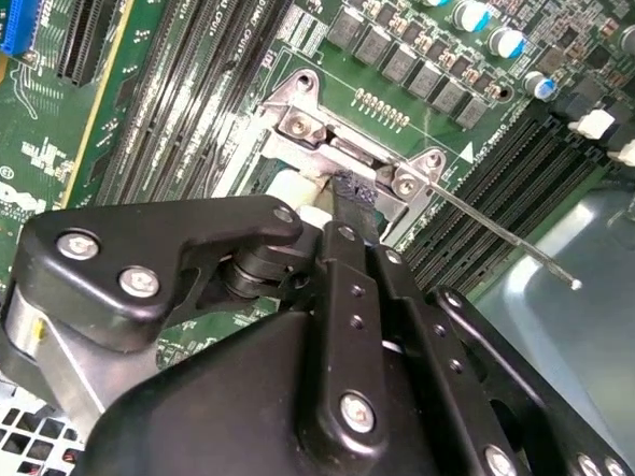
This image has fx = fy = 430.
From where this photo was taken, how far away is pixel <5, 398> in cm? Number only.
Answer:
25.2
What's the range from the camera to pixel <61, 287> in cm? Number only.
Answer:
6.4
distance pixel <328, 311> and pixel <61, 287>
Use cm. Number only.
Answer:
4.5
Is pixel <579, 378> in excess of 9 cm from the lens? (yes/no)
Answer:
Yes
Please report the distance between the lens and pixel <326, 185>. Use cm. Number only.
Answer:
15.8
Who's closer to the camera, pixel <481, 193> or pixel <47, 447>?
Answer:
pixel <481, 193>
